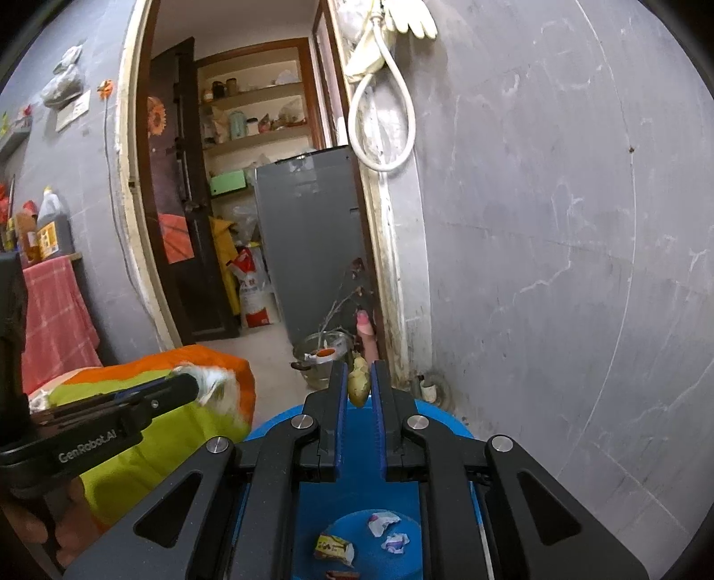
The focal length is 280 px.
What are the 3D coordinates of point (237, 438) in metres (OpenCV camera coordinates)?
(-0.139, 0.167, 0.273)

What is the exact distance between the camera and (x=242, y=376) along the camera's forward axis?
0.360 metres

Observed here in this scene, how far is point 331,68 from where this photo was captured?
1.254 m

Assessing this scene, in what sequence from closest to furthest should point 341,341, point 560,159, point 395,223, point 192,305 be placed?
point 560,159
point 395,223
point 341,341
point 192,305

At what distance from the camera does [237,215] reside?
1567 mm

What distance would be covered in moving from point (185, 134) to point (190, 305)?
1027 millimetres

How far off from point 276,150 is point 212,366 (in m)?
1.887

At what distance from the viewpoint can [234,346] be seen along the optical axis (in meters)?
1.453

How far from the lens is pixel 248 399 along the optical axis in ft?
1.132

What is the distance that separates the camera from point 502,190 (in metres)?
0.422

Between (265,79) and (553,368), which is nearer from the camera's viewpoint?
(553,368)

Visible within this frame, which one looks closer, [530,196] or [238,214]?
[530,196]

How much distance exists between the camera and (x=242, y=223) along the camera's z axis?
1.583 meters

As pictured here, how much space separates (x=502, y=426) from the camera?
1.831 ft

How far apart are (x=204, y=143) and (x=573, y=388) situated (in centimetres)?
226.6

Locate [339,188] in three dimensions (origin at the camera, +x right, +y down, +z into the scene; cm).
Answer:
(-6.1, -44.2, 105.9)

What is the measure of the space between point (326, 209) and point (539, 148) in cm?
87.0

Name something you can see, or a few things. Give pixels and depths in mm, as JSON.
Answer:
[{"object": "yellowish scrap", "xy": [358, 381], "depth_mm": 116}]
